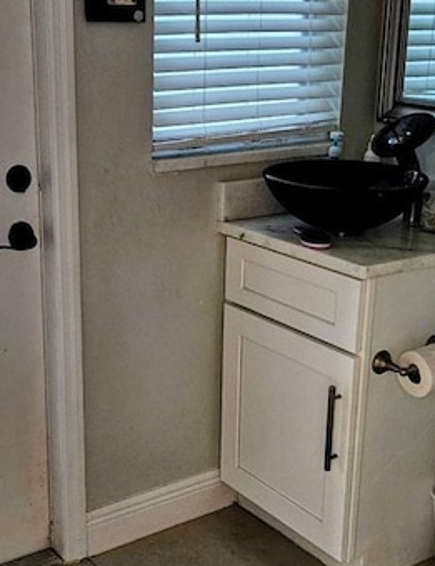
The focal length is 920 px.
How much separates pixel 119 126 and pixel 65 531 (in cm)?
116

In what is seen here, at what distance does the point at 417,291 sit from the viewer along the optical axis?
2.38m

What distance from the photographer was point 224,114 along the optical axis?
266cm

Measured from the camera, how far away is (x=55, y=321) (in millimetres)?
2474

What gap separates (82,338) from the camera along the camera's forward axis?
252cm

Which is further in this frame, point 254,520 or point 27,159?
point 254,520

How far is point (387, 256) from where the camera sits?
234cm

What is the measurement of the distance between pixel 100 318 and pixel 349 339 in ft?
2.28

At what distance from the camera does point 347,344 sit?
234 cm

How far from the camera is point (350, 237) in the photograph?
251 cm

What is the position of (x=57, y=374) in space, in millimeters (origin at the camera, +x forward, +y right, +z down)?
(2511, -438, 252)

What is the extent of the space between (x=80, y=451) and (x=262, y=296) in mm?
673

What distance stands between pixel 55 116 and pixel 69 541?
1.21 m

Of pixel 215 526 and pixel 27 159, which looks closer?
pixel 27 159

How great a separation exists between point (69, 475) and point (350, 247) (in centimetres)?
101

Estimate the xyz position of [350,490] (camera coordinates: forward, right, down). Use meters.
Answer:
(2.43, 0.35, 0.55)

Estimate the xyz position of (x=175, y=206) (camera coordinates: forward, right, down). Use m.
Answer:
(2.62, -0.12, -0.22)

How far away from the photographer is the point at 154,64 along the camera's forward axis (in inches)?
97.6

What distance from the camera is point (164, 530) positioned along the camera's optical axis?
9.31 feet

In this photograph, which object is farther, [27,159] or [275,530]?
[275,530]

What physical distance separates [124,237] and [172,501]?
867 mm
